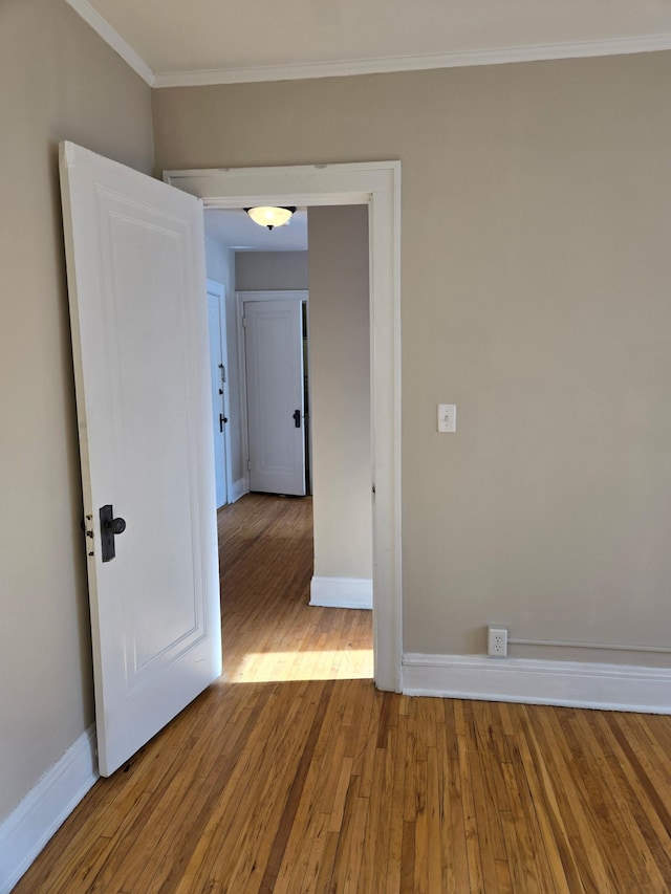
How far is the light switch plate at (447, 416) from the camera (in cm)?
259.2
